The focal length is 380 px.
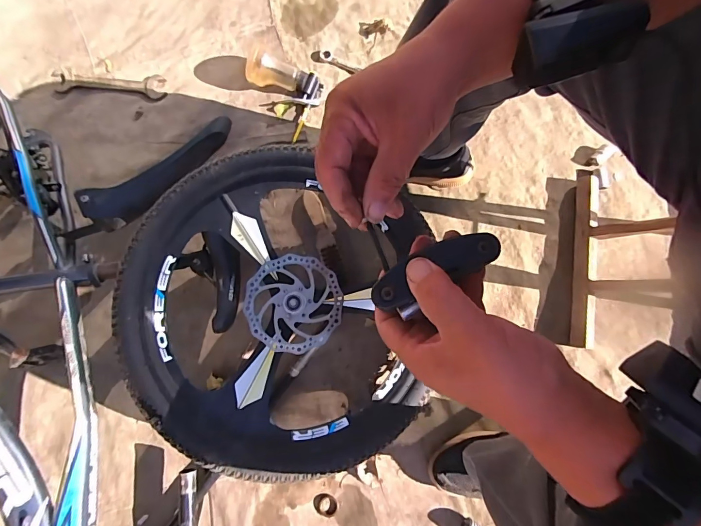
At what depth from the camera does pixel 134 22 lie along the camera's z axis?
89.0 cm

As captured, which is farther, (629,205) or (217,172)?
(629,205)

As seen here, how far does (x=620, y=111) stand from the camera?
0.36 metres

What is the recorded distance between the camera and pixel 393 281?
0.24 meters

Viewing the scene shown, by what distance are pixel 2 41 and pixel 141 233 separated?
0.77 meters

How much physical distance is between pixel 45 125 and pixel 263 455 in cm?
87.2

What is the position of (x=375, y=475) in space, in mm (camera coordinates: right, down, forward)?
(46, 381, 674)

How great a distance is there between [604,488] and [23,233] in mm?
1051

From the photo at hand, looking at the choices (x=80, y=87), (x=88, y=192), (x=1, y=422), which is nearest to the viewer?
(x=1, y=422)

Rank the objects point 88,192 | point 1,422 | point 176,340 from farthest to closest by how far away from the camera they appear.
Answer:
point 176,340
point 88,192
point 1,422

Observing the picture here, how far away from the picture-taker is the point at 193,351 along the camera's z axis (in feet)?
2.47

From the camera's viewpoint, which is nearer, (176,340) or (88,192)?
(88,192)

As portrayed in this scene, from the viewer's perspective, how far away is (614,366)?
2.216ft

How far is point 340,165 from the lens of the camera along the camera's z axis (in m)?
0.25

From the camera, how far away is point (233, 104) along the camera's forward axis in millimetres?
834

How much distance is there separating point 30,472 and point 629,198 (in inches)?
42.95

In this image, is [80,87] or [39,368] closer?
[39,368]

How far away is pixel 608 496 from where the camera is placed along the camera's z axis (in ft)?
0.65

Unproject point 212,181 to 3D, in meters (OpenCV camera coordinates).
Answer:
(-0.226, -0.133, 0.621)

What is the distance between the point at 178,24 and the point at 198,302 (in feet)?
2.15

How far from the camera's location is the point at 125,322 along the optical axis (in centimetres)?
56.7

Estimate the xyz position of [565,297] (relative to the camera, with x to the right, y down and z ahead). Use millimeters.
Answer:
(394, 64, 688)

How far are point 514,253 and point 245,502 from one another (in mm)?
675
